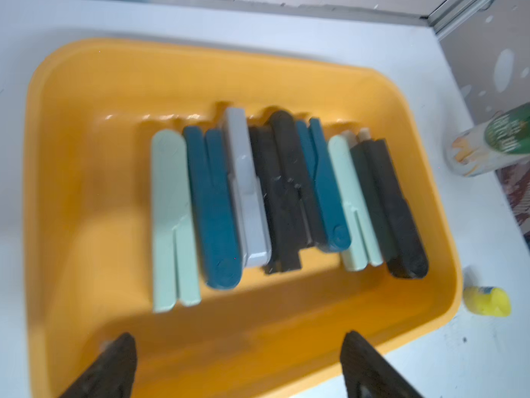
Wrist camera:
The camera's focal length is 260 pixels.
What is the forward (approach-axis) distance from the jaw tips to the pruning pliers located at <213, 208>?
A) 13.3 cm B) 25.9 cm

A) 13.3 cm

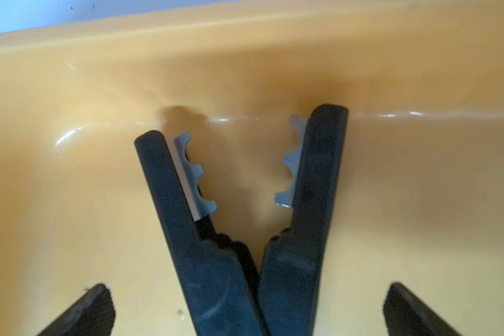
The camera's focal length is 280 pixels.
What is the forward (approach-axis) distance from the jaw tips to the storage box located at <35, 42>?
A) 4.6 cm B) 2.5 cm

A) 4.6 cm

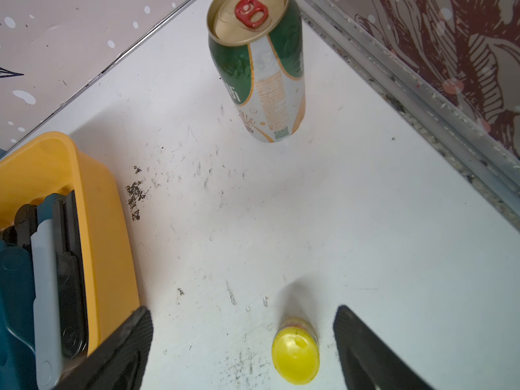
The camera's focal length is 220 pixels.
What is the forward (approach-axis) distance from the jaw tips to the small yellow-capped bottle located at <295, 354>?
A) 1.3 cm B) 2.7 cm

B) 2.7 cm

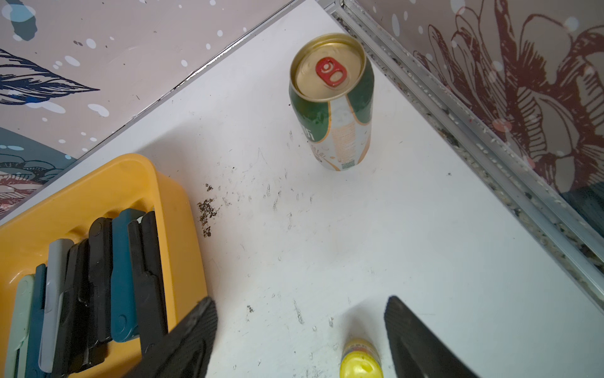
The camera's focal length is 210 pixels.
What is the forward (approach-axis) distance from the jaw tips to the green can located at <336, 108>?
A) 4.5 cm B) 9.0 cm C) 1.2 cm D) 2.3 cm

B) 9.0 cm

